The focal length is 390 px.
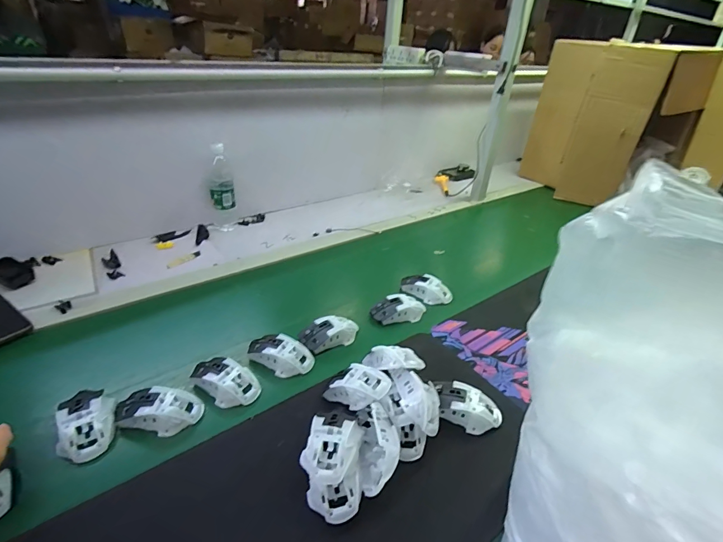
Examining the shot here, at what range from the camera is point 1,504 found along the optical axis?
444mm

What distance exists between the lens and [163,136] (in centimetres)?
105.1

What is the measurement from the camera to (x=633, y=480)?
0.898 feet

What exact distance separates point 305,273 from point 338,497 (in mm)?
531

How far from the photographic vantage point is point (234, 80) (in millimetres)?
1004

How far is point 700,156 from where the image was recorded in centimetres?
142.4

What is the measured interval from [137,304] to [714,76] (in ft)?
6.208

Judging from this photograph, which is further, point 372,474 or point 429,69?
point 429,69

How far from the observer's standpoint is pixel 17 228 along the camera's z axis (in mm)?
880

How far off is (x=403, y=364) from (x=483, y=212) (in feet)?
3.142

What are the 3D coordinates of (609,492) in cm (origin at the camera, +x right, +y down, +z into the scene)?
(18.4, 16.4, 28.9)

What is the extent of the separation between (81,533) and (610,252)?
0.577 meters

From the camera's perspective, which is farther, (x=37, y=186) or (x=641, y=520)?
(x=37, y=186)

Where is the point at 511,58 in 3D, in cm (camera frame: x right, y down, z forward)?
(42.7, -60.6, 111.1)

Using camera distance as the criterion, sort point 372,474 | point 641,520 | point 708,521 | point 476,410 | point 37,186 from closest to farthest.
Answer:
point 708,521 → point 641,520 → point 372,474 → point 476,410 → point 37,186

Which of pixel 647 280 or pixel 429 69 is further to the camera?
pixel 429 69

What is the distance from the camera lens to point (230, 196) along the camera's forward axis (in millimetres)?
1027

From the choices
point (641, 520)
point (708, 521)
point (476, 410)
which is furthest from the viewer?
point (476, 410)

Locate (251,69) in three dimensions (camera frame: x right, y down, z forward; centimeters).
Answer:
(-28.1, -51.9, 100.3)

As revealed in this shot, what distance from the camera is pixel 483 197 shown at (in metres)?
1.368

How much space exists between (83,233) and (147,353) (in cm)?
59.5

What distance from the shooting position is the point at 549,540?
0.345 meters

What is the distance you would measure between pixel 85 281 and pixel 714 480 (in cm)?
95.8
